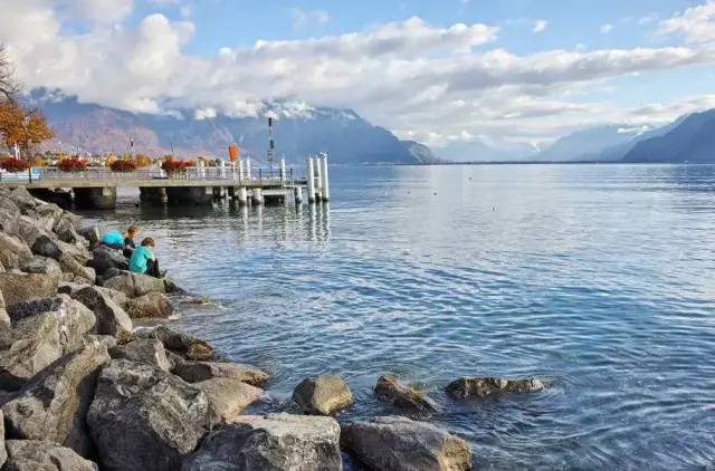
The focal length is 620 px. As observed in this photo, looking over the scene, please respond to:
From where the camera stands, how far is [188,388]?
931 cm

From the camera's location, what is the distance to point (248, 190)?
6594 centimetres

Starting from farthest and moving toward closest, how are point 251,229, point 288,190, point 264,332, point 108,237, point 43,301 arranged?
point 288,190
point 251,229
point 108,237
point 264,332
point 43,301

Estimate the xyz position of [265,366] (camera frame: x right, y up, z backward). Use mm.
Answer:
(-2221, -3163, -15008)

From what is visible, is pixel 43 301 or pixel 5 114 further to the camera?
pixel 5 114

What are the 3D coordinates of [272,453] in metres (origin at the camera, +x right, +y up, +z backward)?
(-1.08, -2.75, -7.86)

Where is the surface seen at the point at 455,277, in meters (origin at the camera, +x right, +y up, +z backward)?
(4.03, -1.73, -25.70)

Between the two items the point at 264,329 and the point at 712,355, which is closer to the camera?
the point at 712,355

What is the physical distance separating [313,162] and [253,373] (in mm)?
53215

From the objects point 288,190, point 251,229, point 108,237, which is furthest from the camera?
point 288,190

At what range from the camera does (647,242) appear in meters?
36.0

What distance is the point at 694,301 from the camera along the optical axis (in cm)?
2086

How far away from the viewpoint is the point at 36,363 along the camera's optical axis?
9.95 meters

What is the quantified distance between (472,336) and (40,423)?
11.6 meters

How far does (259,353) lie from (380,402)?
15.1 feet

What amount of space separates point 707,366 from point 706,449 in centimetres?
468

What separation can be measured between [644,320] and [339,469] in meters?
13.4

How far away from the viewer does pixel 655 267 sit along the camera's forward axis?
27.6 m

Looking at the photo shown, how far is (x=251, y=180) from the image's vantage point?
67.3 metres

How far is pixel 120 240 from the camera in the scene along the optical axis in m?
30.2

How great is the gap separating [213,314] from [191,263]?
10731mm

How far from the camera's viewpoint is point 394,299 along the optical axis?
22.0 meters

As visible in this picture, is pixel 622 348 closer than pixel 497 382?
No
